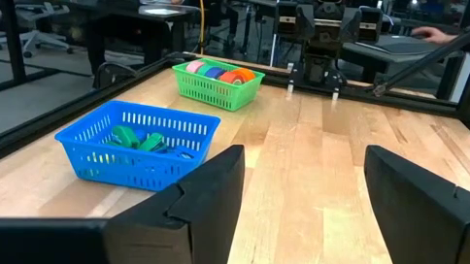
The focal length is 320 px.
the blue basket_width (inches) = 6.1
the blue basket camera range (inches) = 13.1
